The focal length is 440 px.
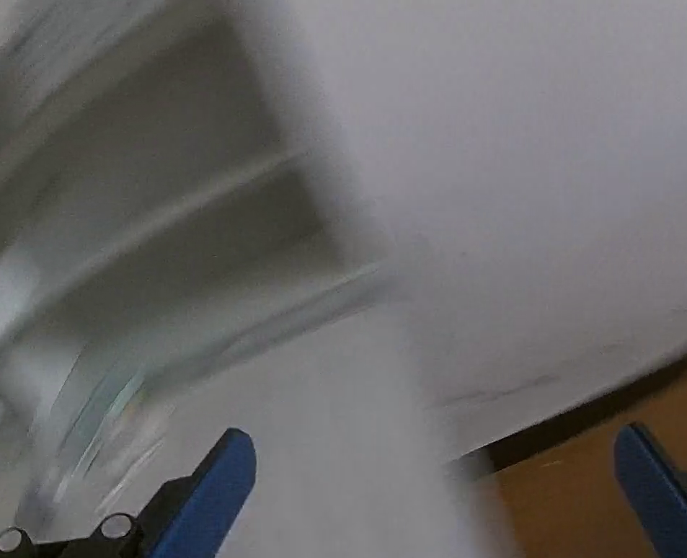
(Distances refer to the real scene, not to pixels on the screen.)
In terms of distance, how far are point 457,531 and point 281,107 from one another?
481 mm

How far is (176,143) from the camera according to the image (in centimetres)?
51.3

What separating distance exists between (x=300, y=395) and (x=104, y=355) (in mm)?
450

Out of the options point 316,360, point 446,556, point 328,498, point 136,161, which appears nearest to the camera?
point 446,556

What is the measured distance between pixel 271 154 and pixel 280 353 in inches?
10.12

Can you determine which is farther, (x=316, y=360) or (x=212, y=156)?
(x=212, y=156)

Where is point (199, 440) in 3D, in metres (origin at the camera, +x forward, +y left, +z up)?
(0.348, 0.129, -0.135)

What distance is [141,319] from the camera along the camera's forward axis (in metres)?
0.596

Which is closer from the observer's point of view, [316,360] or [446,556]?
[446,556]

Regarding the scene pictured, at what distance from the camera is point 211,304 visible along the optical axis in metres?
0.598

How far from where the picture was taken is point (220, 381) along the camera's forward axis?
41.6 centimetres

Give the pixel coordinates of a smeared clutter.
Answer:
(96, 414)

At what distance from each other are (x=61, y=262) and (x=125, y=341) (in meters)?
0.155

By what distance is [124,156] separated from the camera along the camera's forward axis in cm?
51.2

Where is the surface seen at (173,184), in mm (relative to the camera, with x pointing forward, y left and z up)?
(532, 223, 122)

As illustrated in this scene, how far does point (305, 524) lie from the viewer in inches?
8.87

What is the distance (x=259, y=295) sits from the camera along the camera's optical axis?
0.564 meters

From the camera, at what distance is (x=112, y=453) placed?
37.3cm
